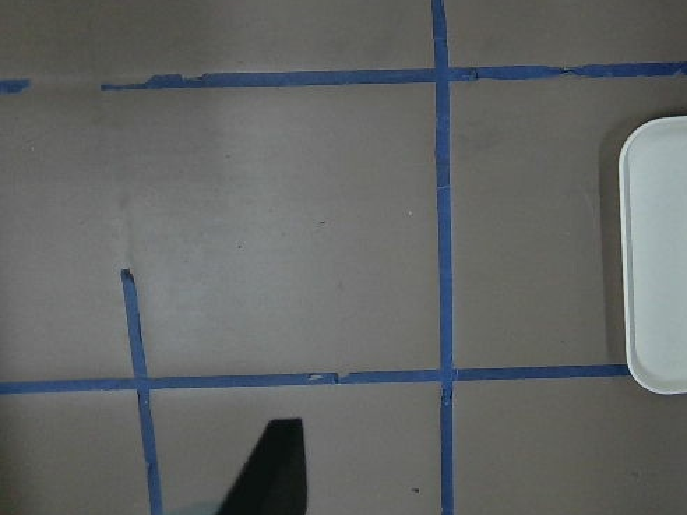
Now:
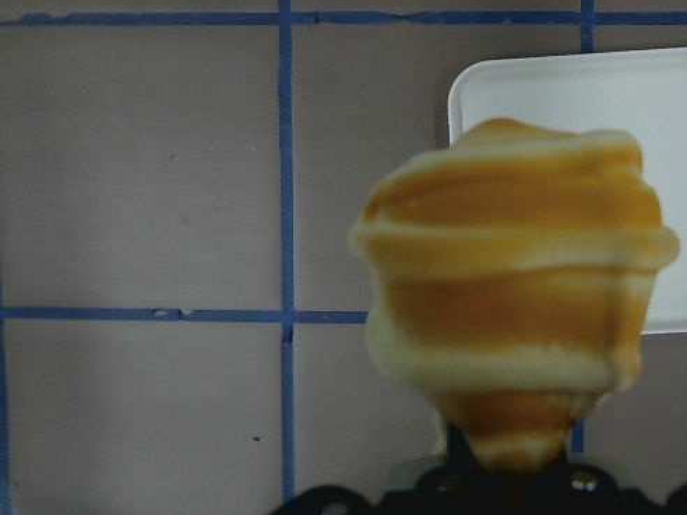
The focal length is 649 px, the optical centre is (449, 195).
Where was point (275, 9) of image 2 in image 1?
[431, 65]
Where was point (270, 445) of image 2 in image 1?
[429, 496]
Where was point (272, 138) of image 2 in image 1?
[429, 200]
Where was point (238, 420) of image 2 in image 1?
[397, 475]
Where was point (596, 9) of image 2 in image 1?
out of view
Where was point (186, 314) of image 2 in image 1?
[342, 377]
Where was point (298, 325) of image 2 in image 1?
[457, 384]
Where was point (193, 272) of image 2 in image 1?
[348, 337]
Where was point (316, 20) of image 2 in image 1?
[475, 76]
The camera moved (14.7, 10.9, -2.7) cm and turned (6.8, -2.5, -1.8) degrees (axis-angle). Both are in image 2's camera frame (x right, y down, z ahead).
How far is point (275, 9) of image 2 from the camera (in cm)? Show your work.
Same point in image 1: (431, 65)
Lens distortion: small
With the camera's turn undone = (431, 65) rotated by (-6.8, 2.5, 1.8) degrees = (462, 144)
Shift in x = 462 - 275 = 187 px
Pixels from centre = 462 - 449 = 13 px
Depth = (focal length · move right - pixels from centre · move ahead) / shift = (649 · 14.7 - 13 · (-2.7)) / 187 = (9540.3 - (-35.1)) / 187 = 9575.4 / 187 = 51.2 cm
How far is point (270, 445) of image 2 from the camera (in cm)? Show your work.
Same point in image 1: (429, 496)
Lens distortion: small
With the camera's turn undone = (429, 496) rotated by (-6.8, 2.5, 1.8) degrees = (446, 595)
Shift in x = 446 - 270 = 176 px
Pixels from centre = 446 - 449 = -3 px
Depth = (focal length · move right - pixels from centre · move ahead) / shift = (649 · 14.7 - (-3) · (-2.7)) / 176 = (9540.3 - 8.1) / 176 = 9532.2 / 176 = 54.2 cm
